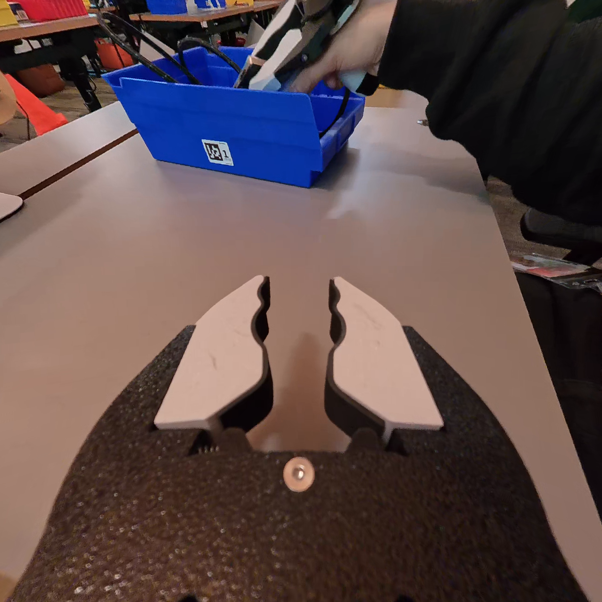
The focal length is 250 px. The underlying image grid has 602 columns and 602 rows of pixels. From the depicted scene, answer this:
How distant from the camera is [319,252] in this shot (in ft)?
0.85

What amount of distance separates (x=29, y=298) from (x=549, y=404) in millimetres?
417

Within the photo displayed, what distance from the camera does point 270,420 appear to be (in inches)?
6.35

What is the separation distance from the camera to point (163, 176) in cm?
36.5

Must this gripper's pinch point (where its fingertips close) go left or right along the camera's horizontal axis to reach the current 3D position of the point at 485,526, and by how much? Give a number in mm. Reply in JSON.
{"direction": "right", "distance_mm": 32}

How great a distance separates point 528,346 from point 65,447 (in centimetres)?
32.0

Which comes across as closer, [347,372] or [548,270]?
[347,372]

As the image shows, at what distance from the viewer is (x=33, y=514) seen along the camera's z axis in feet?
0.44

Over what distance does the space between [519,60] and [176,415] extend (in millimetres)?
345

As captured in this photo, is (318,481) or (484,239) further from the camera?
(484,239)

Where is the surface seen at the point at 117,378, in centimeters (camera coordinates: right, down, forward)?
(-13.1, 5.5, 18.0)

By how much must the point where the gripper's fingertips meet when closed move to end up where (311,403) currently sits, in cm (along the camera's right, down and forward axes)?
(0.7, 7.9, 2.4)

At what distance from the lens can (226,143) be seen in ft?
1.06

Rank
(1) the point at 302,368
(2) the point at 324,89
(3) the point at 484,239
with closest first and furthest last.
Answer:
(1) the point at 302,368
(3) the point at 484,239
(2) the point at 324,89

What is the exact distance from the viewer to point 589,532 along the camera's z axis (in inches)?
4.94

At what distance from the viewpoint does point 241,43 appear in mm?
3409

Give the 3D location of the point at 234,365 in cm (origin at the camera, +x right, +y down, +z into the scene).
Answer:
(-2.0, 2.0, 7.7)

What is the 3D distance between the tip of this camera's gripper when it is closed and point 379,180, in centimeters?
27.5

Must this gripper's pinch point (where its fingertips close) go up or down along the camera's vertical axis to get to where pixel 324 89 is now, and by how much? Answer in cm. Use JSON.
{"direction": "up", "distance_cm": 31.0}

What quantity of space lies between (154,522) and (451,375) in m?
0.08

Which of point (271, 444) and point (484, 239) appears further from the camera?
point (484, 239)

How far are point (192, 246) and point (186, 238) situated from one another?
0.056ft

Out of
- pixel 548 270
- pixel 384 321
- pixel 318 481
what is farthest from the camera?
pixel 548 270

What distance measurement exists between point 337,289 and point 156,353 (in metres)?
0.16

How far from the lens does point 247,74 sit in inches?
11.39

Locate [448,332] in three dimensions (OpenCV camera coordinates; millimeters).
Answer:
(115, 25, 198)

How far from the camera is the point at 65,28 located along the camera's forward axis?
131.4 cm
